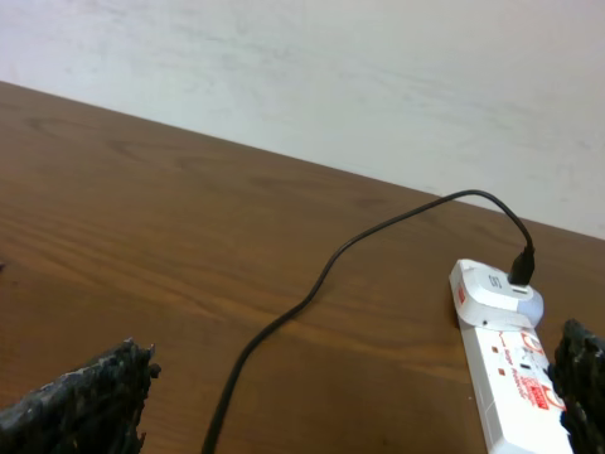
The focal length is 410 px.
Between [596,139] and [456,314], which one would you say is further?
[596,139]

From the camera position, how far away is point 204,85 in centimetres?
59.6

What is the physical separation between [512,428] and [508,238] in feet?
1.059

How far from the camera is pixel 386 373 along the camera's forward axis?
0.993 feet

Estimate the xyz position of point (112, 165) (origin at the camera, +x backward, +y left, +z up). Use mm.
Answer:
(-501, 221, 72)

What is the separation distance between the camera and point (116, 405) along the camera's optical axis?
86 mm

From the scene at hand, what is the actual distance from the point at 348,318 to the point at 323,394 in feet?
0.263

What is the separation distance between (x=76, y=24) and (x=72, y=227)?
0.356 meters

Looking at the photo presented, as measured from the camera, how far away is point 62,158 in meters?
0.498

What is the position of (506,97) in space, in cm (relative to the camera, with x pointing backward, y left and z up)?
(-52.4, -27.4, 17.4)

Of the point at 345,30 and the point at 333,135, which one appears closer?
the point at 345,30

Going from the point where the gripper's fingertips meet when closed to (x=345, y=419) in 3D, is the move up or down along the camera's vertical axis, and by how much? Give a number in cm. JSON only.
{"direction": "down", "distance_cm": 9.1}

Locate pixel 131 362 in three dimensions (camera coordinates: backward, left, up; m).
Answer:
(-0.093, 0.037, -0.030)

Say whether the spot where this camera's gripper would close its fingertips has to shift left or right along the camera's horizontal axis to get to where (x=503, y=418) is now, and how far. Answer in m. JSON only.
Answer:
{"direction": "right", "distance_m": 0.123}

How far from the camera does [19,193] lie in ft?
1.390

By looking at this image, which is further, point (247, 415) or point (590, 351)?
point (247, 415)

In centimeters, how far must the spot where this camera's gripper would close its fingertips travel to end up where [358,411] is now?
20.2

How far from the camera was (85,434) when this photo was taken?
77 mm

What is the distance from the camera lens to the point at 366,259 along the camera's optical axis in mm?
425

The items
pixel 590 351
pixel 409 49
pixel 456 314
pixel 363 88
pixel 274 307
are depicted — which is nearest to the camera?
pixel 590 351

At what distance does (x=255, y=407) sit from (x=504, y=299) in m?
0.206

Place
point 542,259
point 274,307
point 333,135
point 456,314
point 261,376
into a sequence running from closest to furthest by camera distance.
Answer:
point 261,376 → point 274,307 → point 456,314 → point 542,259 → point 333,135

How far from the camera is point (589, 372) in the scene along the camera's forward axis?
7.7 centimetres

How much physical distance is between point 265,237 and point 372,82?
27.5 cm

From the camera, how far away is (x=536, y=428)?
0.250 m

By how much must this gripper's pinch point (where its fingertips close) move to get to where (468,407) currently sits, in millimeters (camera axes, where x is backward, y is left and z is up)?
(-191, -112, -97)

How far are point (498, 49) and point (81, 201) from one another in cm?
51.7
